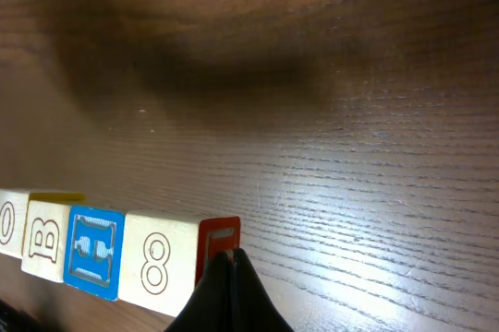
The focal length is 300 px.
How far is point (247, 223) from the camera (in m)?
0.205
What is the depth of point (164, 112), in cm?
21.9
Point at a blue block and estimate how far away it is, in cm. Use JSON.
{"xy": [96, 225], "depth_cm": 11.1}
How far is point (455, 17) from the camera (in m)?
0.123
